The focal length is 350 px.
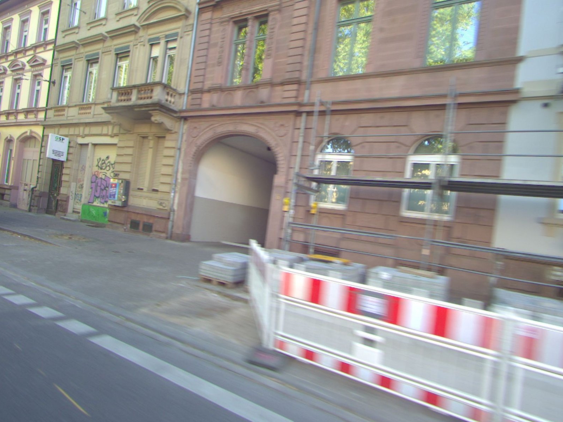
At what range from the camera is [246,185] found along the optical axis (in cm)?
1563

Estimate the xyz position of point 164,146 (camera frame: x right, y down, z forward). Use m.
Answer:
(-4.51, -2.38, 13.36)

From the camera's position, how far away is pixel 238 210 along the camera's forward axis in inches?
602

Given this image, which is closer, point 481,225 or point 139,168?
point 481,225

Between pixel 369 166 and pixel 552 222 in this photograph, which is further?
pixel 369 166

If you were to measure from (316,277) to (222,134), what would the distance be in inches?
296

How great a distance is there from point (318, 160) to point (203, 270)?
194 inches

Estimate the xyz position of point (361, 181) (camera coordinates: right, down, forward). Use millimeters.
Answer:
(1868, -664, 8132)

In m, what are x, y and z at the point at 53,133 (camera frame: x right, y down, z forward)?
(-11.61, -3.82, 17.59)

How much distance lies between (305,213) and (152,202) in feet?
21.8

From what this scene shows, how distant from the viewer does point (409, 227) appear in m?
8.71

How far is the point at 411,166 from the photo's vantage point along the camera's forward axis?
29.1 ft

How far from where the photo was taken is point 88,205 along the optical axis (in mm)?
15722

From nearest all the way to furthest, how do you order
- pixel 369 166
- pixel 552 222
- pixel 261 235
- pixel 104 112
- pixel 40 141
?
pixel 552 222, pixel 369 166, pixel 104 112, pixel 261 235, pixel 40 141

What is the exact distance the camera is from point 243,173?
15316 millimetres

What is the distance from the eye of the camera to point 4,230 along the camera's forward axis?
10950 millimetres

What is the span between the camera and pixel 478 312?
7.14 m

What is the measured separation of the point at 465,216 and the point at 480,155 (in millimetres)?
1557

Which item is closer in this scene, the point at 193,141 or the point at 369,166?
the point at 369,166

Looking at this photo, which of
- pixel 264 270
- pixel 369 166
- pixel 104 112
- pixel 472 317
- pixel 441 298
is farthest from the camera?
pixel 104 112

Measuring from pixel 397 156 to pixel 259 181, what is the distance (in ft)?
30.7

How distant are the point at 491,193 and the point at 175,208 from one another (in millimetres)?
9886

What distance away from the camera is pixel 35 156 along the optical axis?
19368 millimetres
